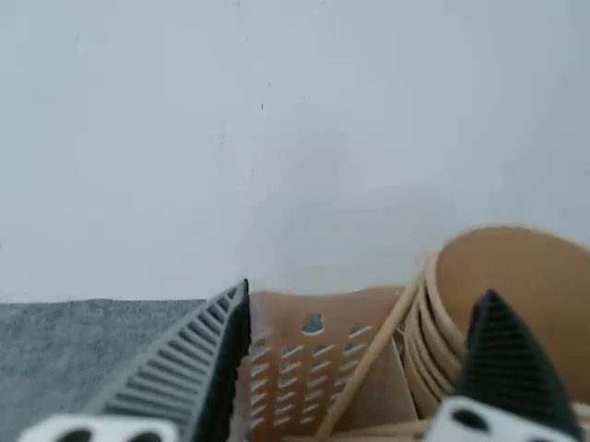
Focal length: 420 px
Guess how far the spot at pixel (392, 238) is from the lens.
I'd say 35.4 cm.

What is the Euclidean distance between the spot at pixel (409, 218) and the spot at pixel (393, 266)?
Just about 5.7 cm.

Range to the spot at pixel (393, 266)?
37.7 cm or so.

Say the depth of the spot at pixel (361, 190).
Maybe 31.8 cm.

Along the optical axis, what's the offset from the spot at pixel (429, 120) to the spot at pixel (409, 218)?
I'd say 5.2 cm.

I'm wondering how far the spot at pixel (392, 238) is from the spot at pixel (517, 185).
10.3 cm

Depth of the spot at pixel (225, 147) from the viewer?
The camera is 29.2 cm from the spot at pixel (225, 147).

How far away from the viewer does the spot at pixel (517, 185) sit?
Its depth is about 32.2 cm.

